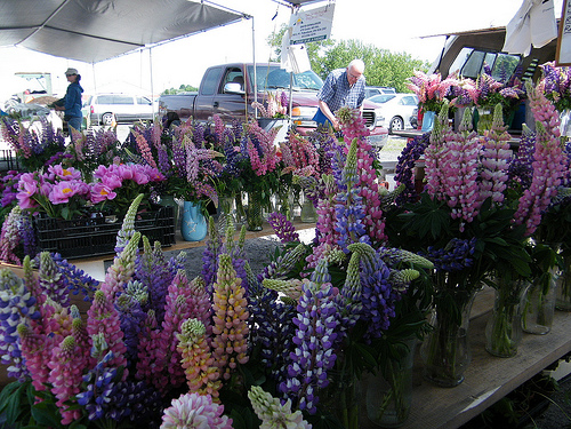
### Is the bouquet of flowers at (82, 193) nearer the camera than the blue plastic vase at (193, 222), or is it the reverse?
bouquet of flowers

### What's the camera's distance to the black plastic crate in metres?
2.65

### What's the depth to point (450, 166) in metres?
1.75

